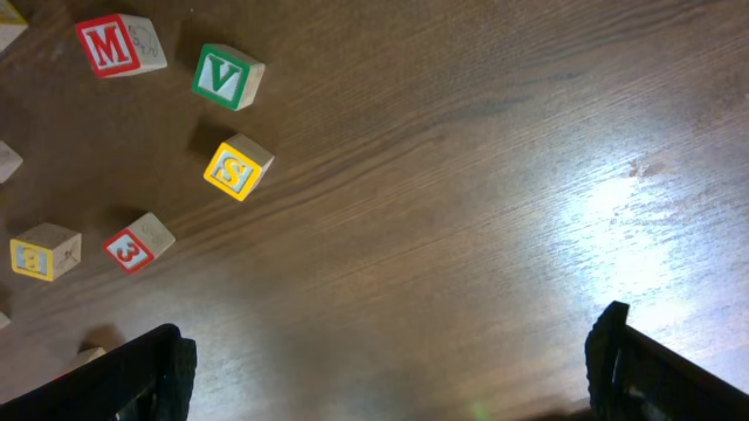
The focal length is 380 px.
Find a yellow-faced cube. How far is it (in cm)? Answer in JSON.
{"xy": [240, 163], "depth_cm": 24.9}
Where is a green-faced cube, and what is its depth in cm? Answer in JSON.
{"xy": [229, 71], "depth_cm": 22.7}
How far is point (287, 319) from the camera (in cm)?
33.8
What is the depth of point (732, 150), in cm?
26.5
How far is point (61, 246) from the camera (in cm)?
29.0
